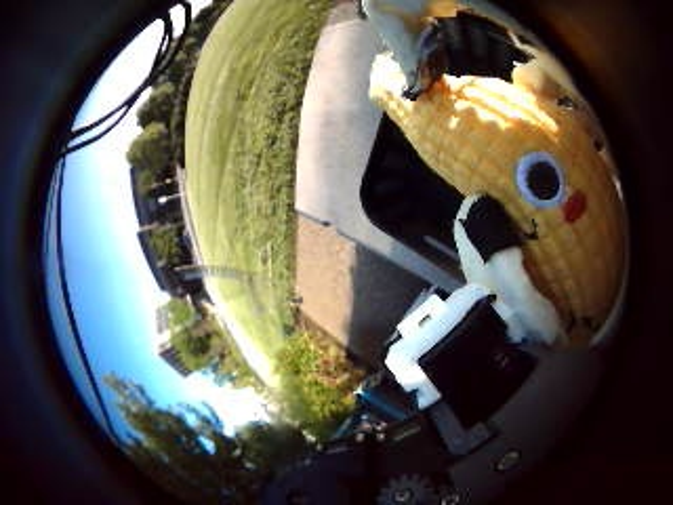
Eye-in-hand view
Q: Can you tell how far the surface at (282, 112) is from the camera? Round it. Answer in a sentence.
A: From the viewpoint of this photo, the surface at (282, 112) is 39 inches away.
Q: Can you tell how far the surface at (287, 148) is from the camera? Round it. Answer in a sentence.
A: From the viewpoint of this photo, the surface at (287, 148) is 44 inches away.
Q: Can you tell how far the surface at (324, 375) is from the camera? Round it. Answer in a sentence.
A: From the viewpoint of this photo, the surface at (324, 375) is 59 inches away.
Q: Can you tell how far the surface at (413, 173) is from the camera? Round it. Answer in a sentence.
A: From the viewpoint of this photo, the surface at (413, 173) is 10 inches away.
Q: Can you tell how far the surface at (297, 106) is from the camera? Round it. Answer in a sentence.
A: From the viewpoint of this photo, the surface at (297, 106) is 35 inches away.
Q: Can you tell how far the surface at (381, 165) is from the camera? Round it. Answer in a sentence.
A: From the viewpoint of this photo, the surface at (381, 165) is 7 inches away.
